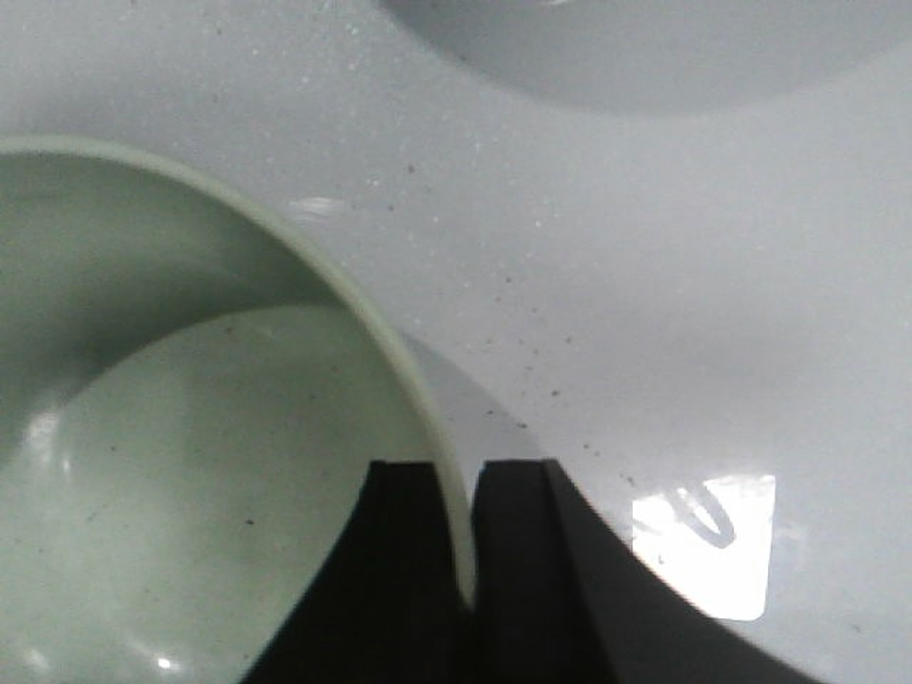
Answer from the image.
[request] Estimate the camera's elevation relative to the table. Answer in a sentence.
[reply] The camera is 15.7 cm above the table.
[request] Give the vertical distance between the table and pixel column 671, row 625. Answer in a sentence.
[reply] Measured up from the table, pixel column 671, row 625 is at 8.5 cm.
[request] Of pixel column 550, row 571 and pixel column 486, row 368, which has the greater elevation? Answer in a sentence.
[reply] Of pixel column 550, row 571 and pixel column 486, row 368, pixel column 550, row 571 is higher.
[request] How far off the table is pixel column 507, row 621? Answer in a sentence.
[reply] Pixel column 507, row 621 is 8.2 cm above the table.
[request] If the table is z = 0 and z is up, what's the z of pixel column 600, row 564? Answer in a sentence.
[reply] Pixel column 600, row 564 is 7.5 cm above the table.
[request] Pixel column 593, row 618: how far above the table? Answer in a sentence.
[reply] Pixel column 593, row 618 is 8.5 cm above the table.
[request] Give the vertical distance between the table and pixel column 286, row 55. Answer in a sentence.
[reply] Relative to the table, the height of pixel column 286, row 55 is 0.0 cm.
